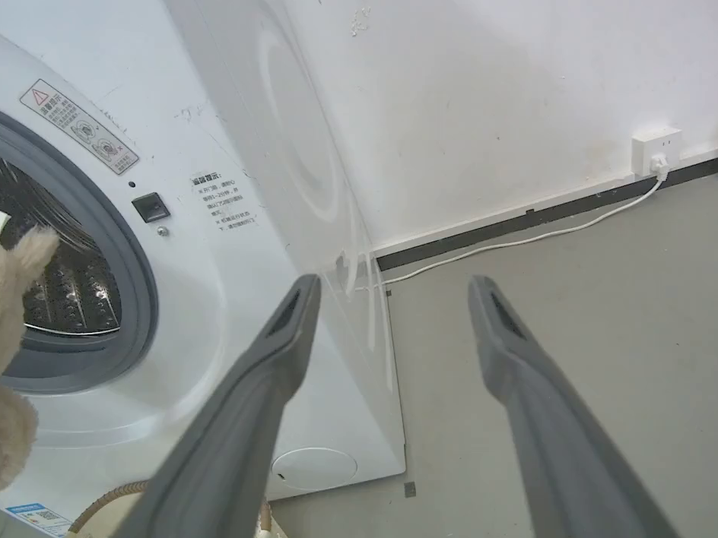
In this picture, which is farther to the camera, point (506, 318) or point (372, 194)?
point (372, 194)

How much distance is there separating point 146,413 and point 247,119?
37.1cm

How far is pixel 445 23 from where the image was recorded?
67.9 centimetres

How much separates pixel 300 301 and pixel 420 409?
0.589m

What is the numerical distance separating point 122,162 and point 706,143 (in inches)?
44.26

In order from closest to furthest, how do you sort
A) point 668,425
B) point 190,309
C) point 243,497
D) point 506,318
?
point 243,497, point 506,318, point 190,309, point 668,425

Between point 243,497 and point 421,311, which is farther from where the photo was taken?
point 421,311

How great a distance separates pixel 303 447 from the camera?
1.557 feet

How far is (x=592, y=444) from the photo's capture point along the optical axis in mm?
61

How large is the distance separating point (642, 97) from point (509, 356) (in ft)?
3.124

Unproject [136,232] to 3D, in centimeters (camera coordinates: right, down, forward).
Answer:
(-19.1, -3.1, 32.8)

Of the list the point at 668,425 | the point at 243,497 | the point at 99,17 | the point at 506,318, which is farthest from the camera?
the point at 668,425

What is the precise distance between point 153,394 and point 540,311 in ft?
2.113

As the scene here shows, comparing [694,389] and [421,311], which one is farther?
[421,311]

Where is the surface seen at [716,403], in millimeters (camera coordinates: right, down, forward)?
(488, 185, 464)

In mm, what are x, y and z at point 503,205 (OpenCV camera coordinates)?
(346, -153, 870)

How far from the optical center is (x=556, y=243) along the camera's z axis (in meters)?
0.831

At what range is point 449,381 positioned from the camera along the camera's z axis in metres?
0.650

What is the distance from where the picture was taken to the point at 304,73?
673mm

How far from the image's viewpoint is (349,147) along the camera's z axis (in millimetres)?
809

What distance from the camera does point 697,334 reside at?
21.55 inches

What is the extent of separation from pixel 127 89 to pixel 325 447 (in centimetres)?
42.9

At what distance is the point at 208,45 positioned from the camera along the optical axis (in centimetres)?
26.4
